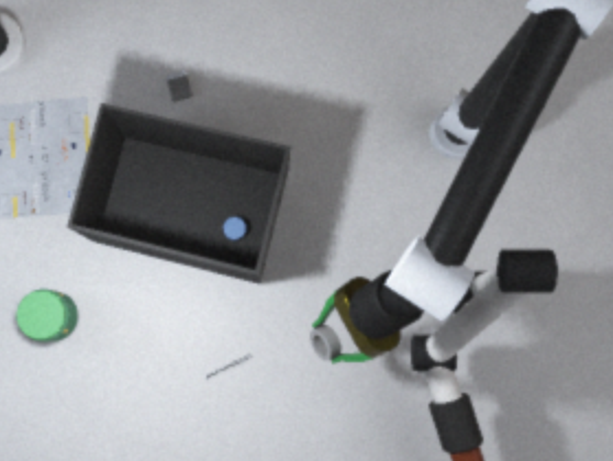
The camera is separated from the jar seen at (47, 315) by 1.46m.
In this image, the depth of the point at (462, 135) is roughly 1.50m.
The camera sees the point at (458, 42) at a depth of 1.65m.
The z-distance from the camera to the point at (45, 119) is 1.60m.
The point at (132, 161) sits 1.60m from the camera.
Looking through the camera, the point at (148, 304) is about 1.57m away.
